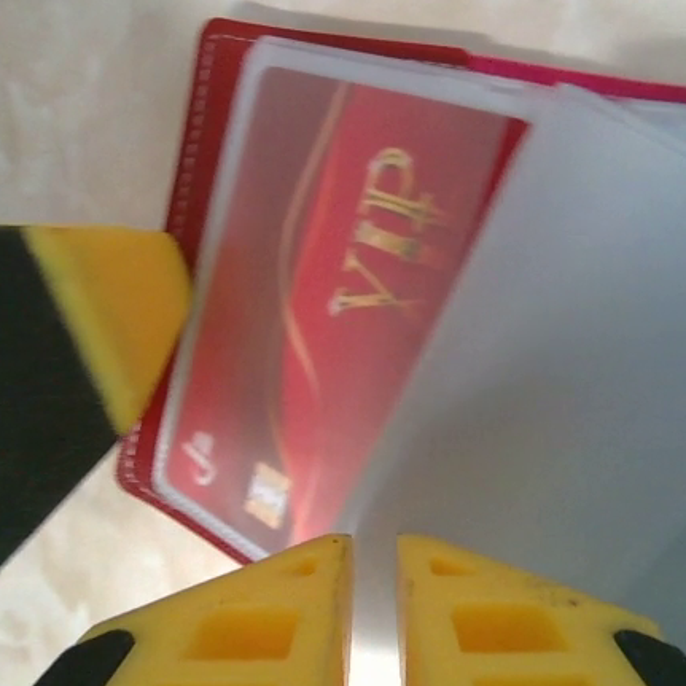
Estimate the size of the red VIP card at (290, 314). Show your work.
Actual span ~ 9.3 cm
Edges: (199, 524), (397, 72)
Apparent span = sqrt((397 - 199)**2 + (524 - 72)**2) = 493 px
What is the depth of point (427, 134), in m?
0.097
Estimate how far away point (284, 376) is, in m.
0.112
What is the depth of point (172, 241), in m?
0.124
